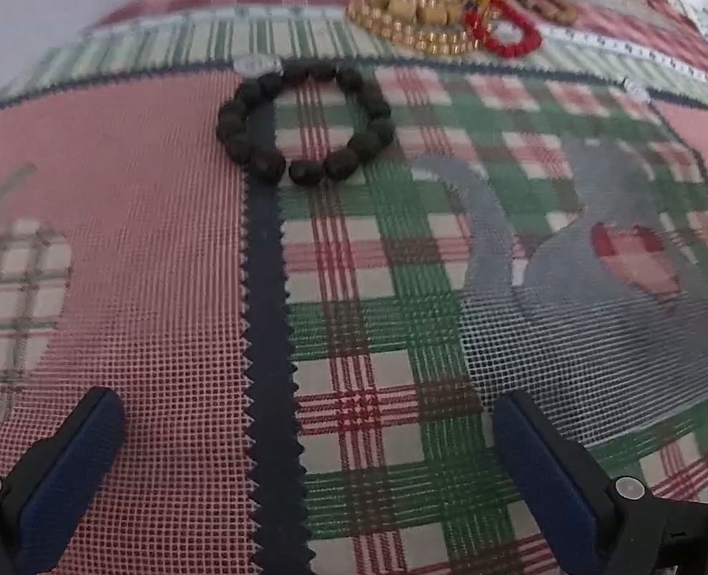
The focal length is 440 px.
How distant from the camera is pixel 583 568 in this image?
60mm

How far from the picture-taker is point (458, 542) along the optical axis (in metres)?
0.091

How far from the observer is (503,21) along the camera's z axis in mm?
254

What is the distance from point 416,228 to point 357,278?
0.097ft

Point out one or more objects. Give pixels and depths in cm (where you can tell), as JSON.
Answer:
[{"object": "patchwork cloth", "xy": [182, 295], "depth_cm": 12.3}, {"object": "red bracelet", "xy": [507, 51]}, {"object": "black bead bracelet", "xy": [264, 166]}, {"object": "brown bracelet", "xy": [546, 6]}]

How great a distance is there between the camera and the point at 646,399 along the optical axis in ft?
0.390

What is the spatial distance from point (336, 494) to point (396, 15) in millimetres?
238

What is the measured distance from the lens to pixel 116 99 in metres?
0.169

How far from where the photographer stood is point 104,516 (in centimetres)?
8.5

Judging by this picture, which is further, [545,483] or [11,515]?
[545,483]

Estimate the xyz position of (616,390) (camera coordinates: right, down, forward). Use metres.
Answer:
(0.084, 0.033, 0.120)

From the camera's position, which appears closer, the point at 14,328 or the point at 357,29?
the point at 14,328

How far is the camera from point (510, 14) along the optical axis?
25.1cm

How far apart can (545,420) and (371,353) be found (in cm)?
5.0

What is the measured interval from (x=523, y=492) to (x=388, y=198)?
10.5 centimetres

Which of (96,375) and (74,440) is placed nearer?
(74,440)

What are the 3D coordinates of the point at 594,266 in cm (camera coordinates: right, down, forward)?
(9.1, -0.7, 14.8)

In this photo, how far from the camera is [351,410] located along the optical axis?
0.108 m
